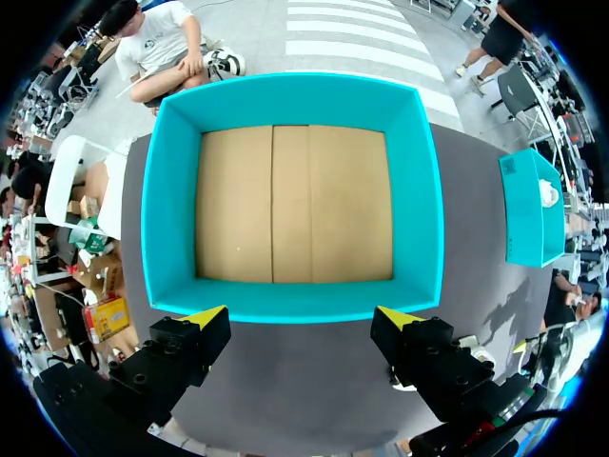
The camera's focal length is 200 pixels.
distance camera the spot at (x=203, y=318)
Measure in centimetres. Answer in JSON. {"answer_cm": 8.5}
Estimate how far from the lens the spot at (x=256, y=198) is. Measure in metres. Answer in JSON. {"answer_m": 0.332}
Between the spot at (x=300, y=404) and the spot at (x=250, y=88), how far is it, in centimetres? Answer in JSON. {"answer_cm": 60.8}
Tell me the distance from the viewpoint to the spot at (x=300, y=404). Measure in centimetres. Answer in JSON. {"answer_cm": 34.0}
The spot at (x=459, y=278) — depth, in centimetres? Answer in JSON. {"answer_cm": 34.2}
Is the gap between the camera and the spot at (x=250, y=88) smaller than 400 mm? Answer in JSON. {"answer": true}
